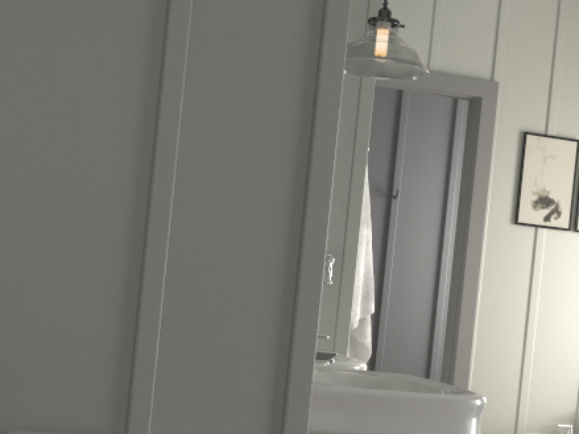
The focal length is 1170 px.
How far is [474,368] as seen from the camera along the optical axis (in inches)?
225

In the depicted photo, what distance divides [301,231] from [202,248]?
0.73ft

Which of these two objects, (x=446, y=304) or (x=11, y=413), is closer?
(x=11, y=413)

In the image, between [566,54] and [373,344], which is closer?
[566,54]

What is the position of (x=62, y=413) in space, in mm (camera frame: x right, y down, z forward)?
(-462, 400, 2356)

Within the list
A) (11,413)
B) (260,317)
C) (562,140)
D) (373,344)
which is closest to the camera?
(11,413)

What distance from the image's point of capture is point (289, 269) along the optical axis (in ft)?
8.23

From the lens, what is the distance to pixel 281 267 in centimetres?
250

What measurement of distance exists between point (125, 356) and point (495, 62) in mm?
3772

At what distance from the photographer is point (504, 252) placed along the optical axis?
18.9 ft

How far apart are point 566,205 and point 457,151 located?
1357mm

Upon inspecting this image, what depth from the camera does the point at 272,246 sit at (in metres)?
2.50

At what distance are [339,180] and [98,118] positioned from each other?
6.95 feet

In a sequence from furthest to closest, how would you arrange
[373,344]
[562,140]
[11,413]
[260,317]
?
[373,344]
[562,140]
[260,317]
[11,413]

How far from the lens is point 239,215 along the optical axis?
8.13 ft

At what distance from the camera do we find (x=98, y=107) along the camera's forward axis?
7.85 ft

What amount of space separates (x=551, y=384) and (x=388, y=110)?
2.02 meters

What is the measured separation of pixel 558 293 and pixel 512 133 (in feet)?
2.75

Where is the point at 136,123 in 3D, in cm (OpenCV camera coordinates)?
(-31, -19, 241)

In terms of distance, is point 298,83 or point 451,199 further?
point 451,199

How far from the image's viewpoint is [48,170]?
236 centimetres

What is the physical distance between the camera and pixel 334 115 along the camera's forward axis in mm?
2534

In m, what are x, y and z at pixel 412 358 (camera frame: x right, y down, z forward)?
(0.74, 0.86, 7.03)
